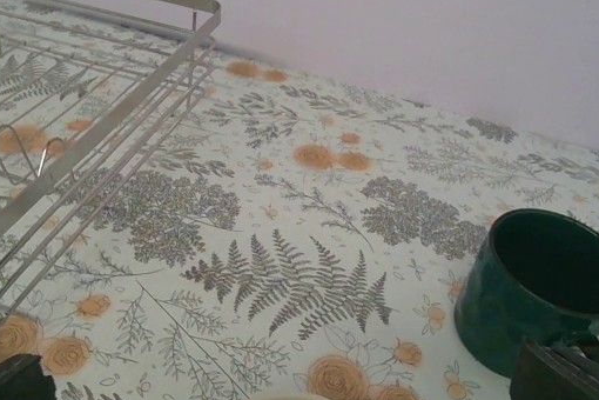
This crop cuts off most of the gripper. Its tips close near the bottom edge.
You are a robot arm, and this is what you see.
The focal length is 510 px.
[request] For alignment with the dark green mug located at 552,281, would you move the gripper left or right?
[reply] Pretty sure it's right.
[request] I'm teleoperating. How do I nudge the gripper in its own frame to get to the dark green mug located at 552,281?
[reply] Go 7.4 inches right, 5.4 inches down and 9.4 inches forward.
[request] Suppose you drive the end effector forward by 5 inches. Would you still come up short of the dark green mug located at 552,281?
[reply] Yes
